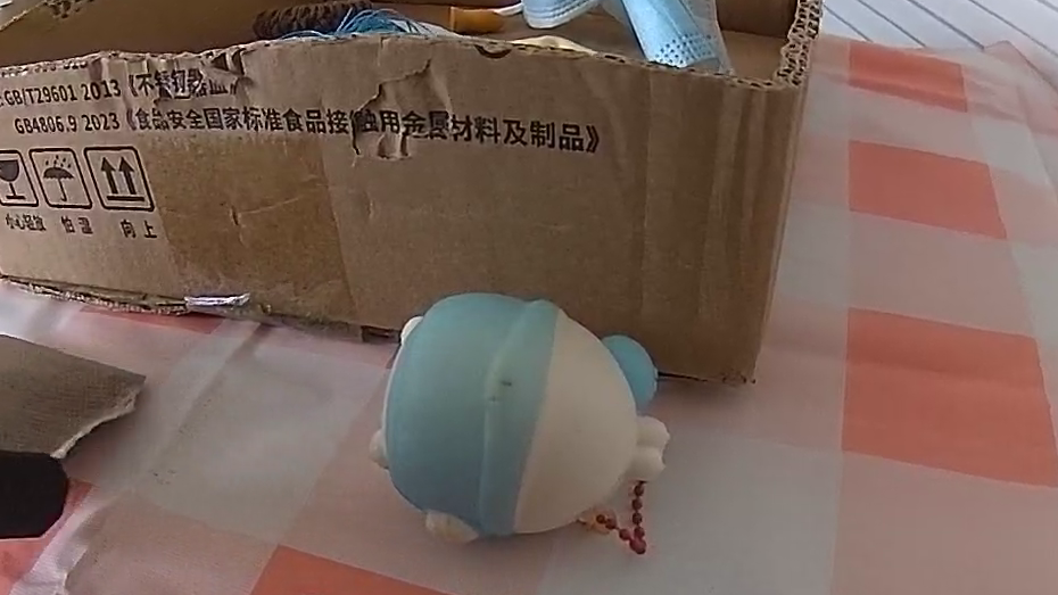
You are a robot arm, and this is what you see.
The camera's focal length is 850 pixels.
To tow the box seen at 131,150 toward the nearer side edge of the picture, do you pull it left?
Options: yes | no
yes
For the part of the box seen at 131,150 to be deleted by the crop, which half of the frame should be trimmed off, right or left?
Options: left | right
left
